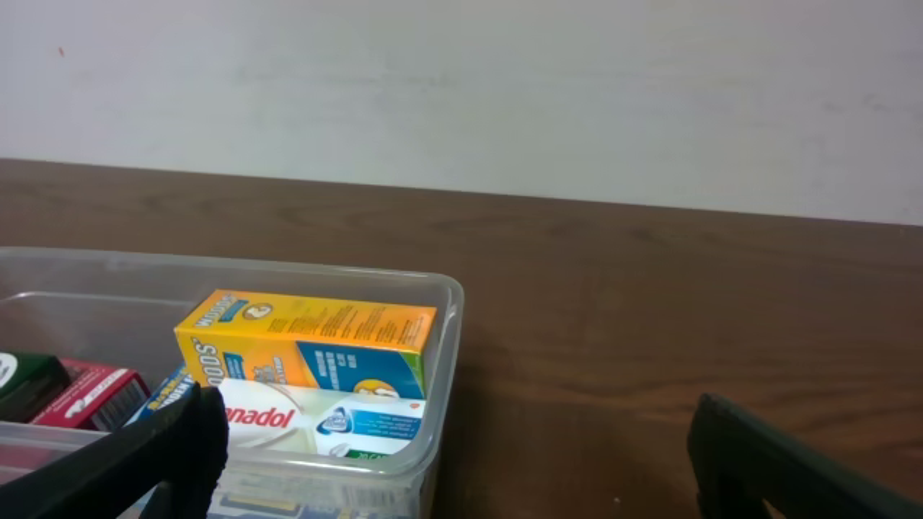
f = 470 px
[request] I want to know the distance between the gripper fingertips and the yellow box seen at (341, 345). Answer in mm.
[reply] 154 mm, roughly.
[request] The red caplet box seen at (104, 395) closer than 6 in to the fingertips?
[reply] no
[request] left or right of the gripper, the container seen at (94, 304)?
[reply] Confirmed: left.
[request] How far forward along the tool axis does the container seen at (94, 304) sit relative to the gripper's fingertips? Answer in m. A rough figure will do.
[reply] Estimated 0.20 m.
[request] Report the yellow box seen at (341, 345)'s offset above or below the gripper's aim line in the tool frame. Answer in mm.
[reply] Shift 68 mm down.
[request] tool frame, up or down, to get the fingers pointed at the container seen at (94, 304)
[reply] The gripper should go down.
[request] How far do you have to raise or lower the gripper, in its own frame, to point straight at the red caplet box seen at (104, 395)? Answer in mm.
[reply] Move the gripper 104 mm down.
